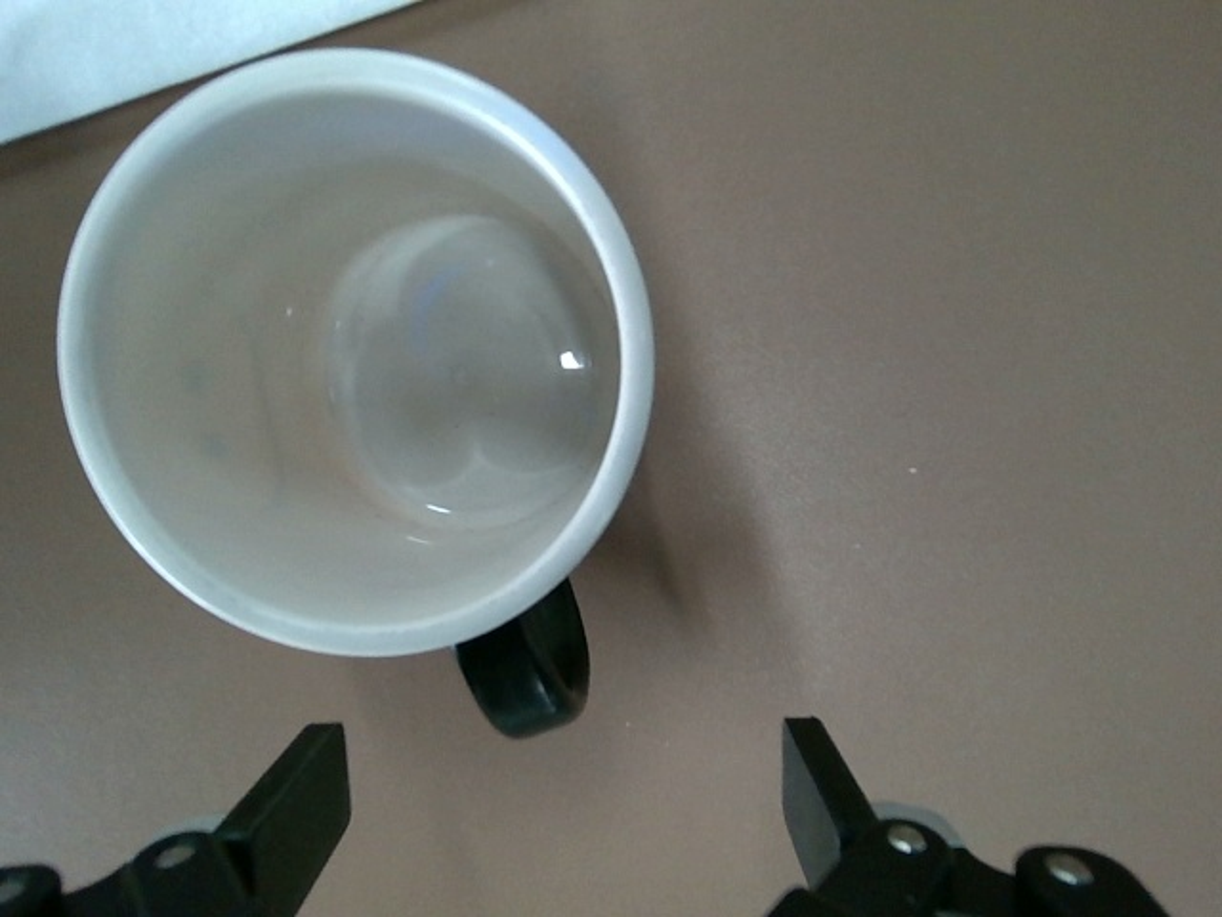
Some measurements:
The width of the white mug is 9 cm.
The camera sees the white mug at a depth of 20 cm.
